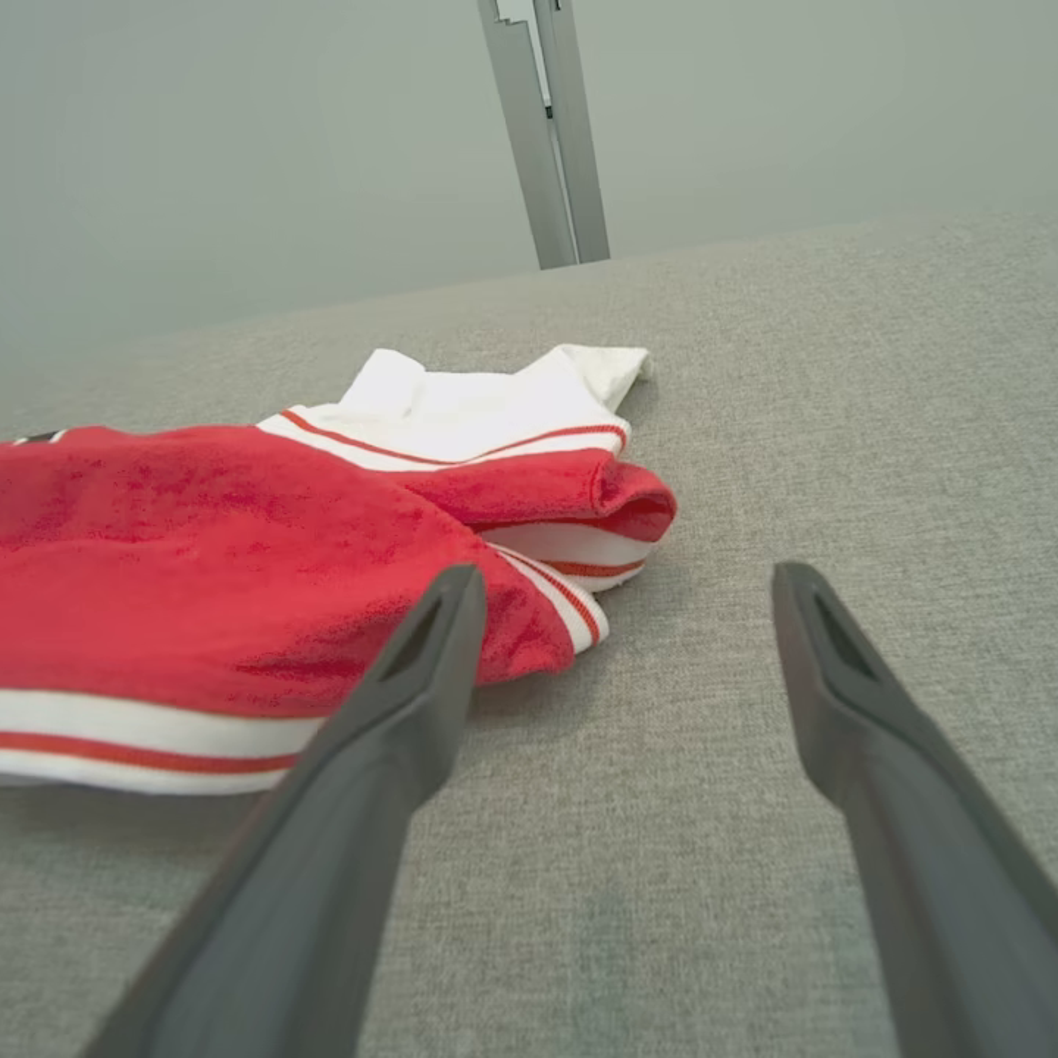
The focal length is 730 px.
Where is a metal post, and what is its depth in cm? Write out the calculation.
Position in the image: (537, 135)
Edges: (507, 135), (590, 122)
Size in pixels = √((590 − 507)² + (135 − 122)²) = 84 px
Physical size ≈ 7.3 cm
Distance from the camera = focal length × physical size / size in pixels = 730 × 7.3 / 84 = 63.4 cm
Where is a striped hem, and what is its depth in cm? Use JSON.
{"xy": [84, 729], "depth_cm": 14.9}
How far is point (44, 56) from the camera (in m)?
0.588
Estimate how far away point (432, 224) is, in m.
0.681
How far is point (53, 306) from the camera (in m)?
0.734
